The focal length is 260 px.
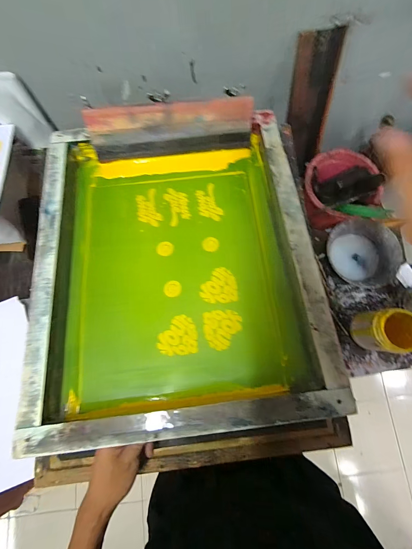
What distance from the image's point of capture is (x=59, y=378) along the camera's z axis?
368mm

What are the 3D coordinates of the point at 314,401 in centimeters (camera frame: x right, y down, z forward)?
(13.2, 15.3, 31.9)

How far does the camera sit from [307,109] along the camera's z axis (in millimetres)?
547

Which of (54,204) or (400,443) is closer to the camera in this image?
(54,204)

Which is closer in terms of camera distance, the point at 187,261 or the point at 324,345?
the point at 324,345

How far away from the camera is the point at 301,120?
558 millimetres

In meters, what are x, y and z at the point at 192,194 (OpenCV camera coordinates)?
(-0.025, -0.144, 0.475)

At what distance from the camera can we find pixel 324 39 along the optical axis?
0.470 meters

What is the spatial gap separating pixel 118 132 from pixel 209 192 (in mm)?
186

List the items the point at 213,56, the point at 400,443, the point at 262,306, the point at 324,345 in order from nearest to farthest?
the point at 324,345, the point at 262,306, the point at 213,56, the point at 400,443

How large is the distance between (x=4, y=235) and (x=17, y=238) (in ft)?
0.101

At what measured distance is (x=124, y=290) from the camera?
41.0 cm

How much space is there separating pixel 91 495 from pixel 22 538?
6.349ft

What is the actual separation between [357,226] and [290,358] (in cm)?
38.5

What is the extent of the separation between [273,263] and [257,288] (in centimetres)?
4.9

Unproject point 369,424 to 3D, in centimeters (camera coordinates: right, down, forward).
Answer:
(80.1, 73.6, 129.5)

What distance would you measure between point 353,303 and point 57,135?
696 millimetres

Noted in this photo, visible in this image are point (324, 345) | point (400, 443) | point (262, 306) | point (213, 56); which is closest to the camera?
point (324, 345)

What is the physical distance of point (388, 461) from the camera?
1.229m

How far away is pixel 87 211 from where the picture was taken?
0.463m

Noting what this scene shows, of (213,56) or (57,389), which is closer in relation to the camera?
(57,389)

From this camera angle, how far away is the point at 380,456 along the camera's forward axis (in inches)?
49.05

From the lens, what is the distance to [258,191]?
18.66 inches
